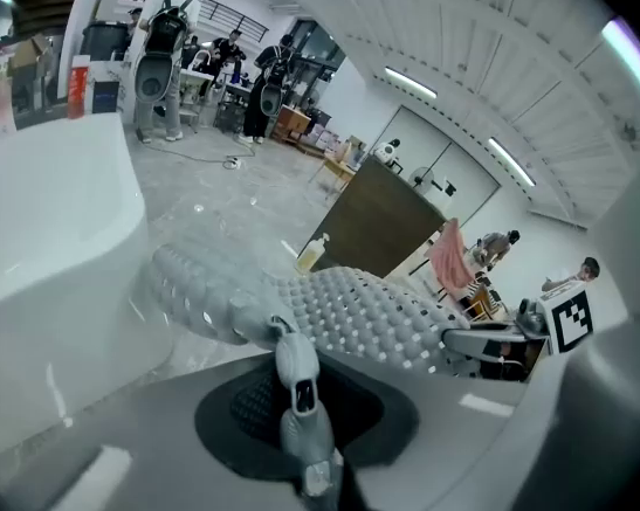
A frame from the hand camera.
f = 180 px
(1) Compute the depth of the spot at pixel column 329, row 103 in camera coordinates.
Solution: I'd estimate 481.0 cm.
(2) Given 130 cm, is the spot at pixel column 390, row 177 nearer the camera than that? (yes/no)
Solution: yes
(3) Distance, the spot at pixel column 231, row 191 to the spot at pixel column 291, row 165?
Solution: About 167.8 cm, straight-line.
